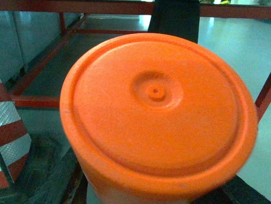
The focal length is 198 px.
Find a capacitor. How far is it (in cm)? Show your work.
Pixel: (156, 116)
Edge pixels: (118, 36), (198, 196)
Span in pixels = √((198 − 118)² + (196 − 36)²) = 179 px
Actual span ≈ 5.6 cm
Distance from the camera = focal length × actual span / span in pixels = 198 × 5.6 / 179 = 6.2 cm
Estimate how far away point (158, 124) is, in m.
0.06
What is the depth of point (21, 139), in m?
0.65
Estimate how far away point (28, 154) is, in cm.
69.6
